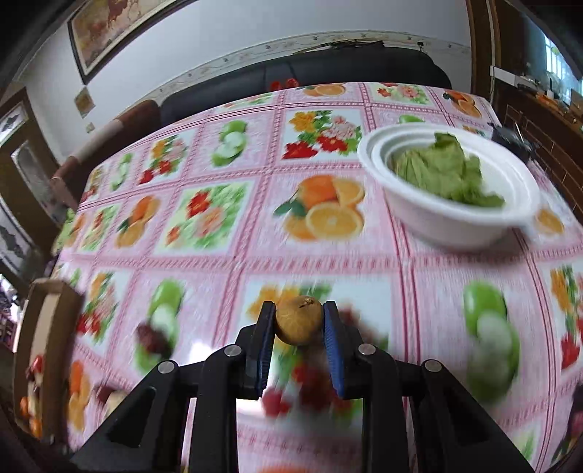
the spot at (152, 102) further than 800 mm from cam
Yes
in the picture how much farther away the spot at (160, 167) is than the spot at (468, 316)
Roughly 174 mm
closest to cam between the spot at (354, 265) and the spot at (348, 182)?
The spot at (354, 265)
